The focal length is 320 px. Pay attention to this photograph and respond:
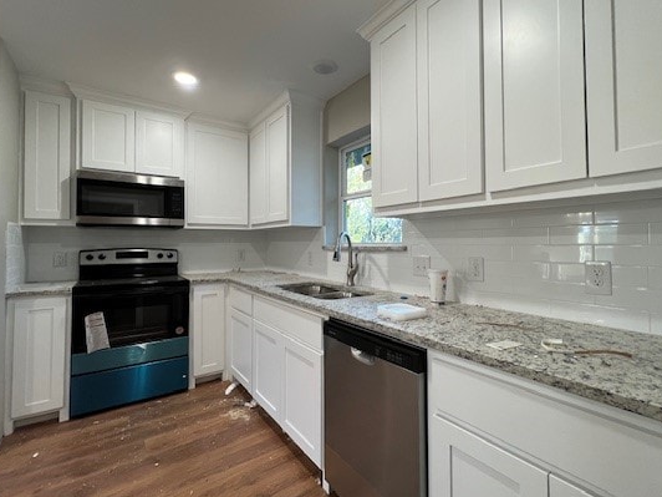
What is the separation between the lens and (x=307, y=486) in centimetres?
167

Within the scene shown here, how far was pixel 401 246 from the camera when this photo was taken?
1.97 meters

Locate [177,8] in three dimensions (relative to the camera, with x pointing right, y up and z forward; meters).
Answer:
(-0.78, 1.23, 1.63)

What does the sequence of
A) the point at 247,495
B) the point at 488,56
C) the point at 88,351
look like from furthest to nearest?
1. the point at 88,351
2. the point at 247,495
3. the point at 488,56

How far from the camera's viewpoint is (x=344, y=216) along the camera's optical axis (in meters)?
2.75

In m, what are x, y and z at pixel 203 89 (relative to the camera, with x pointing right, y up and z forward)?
(-0.98, 1.23, 2.49)

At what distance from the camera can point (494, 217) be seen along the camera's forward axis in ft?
4.92

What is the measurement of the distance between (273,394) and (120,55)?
2348mm

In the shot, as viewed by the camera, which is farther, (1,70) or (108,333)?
(108,333)

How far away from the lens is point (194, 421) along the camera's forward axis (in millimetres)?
2286

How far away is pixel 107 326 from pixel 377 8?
2.71m

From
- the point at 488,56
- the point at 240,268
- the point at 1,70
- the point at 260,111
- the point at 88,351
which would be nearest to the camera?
the point at 488,56

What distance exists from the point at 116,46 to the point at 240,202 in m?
1.54

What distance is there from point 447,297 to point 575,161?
87 centimetres

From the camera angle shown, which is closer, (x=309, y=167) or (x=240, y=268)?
(x=309, y=167)

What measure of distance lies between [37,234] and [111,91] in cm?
128

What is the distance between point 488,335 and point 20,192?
313cm

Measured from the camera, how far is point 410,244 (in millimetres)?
1927

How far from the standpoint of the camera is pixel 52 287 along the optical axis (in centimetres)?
236

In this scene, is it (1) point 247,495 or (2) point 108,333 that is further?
(2) point 108,333

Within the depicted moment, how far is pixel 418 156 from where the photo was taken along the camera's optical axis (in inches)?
58.6

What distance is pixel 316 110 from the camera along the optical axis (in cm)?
267

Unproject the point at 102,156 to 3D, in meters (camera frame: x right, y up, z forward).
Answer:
(-1.81, 0.74, 2.61)
